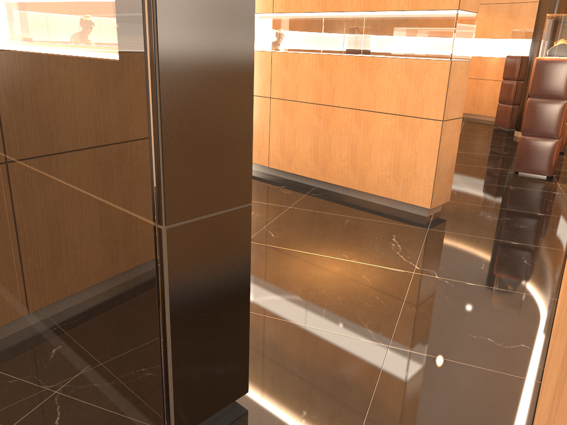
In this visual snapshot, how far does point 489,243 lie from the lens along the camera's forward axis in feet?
13.6

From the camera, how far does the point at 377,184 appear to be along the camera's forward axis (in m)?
4.98

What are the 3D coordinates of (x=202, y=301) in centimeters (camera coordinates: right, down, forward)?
(-30, 33, 183)

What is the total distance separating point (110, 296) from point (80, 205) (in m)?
0.32

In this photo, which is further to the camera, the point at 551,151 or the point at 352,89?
the point at 551,151

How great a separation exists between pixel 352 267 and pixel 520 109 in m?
7.57

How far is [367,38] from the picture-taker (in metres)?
4.72

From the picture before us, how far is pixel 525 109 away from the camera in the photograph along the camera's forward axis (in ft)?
20.8

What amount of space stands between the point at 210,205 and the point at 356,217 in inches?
120

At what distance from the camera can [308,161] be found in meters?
5.55

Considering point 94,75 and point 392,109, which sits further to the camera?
point 392,109

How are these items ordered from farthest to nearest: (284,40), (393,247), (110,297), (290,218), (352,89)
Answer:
(284,40) → (352,89) → (290,218) → (393,247) → (110,297)

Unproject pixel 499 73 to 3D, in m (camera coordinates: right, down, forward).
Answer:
(4.99, -3.21, 11.36)

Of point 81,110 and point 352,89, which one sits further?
point 352,89

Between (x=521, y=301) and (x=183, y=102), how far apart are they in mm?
2643

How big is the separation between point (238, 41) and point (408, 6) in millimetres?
3246

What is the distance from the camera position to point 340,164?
17.2 feet

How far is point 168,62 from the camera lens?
1.47 meters

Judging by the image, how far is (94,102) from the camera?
1.33 m

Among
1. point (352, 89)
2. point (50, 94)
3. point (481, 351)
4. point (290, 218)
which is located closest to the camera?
point (50, 94)

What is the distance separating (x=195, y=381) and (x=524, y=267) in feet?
9.26

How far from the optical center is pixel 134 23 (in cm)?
139

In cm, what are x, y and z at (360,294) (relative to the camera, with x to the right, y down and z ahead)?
(50, 53, 320)
